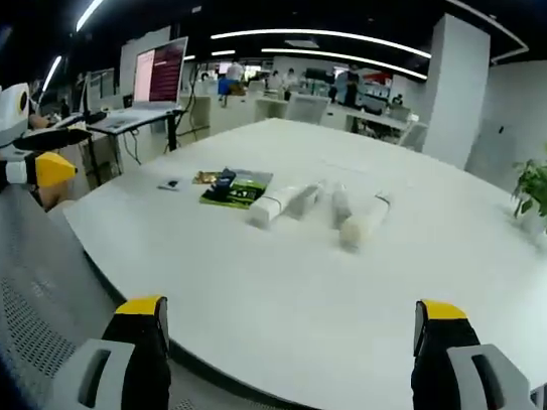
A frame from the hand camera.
[request] How far into the scene is point (439, 94), counting from the camera? Give it in cm. No need to be exact. Digits only.
[reply] 188
[request] Camera distance of point (209, 364)? Give it in cm. No need to be exact. Digits only.
[reply] 15
[request] So how much further back is point (347, 94) than point (348, 298), then? Give it in cm. No need to be exact. Digits only.
[reply] 278
[request] How far is it from point (347, 94) over to point (439, 94)? Give it in cm. No need to be exact. Digits only.
[reply] 154
[request] What depth does the camera see point (172, 99) at? Give it in cm. No need to be exact. Digits only.
[reply] 59
